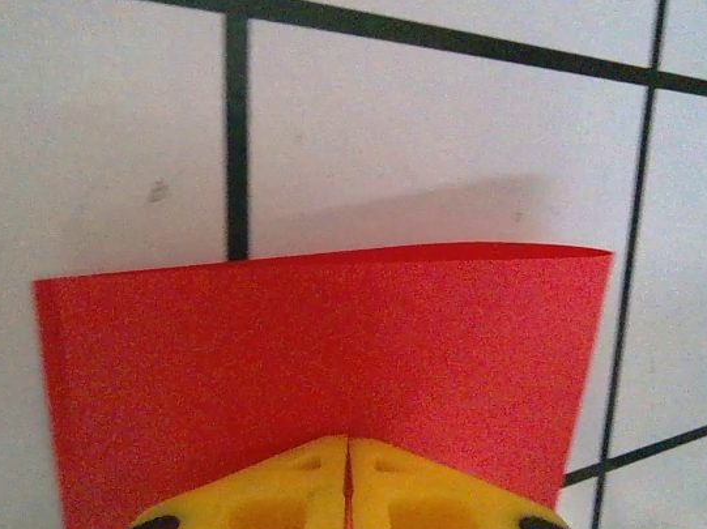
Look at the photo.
### Estimate the distance that separates point [301, 99] and point [511, 116]. Give it in centimetres. A rough figure will do.
5

### How far from point [328, 45] is point [578, 16] (centimetres)? A rough figure will do.
6

### please estimate depth for point [156, 112]
Give it in centimetres. A rough figure will do.
7

### please estimate depth for point [328, 45]
Give it in centimetres. A rough figure will do.
8

### What is the Euclidean distance between point [21, 357] and point [120, 244] (centimetres)? A rough figure will do.
2

### How much distance separates the camera from point [301, 99] (centimetres)? A rough figure will do.
8

### Need the farther of point [578, 16] and point [21, 357] from the camera.
point [578, 16]

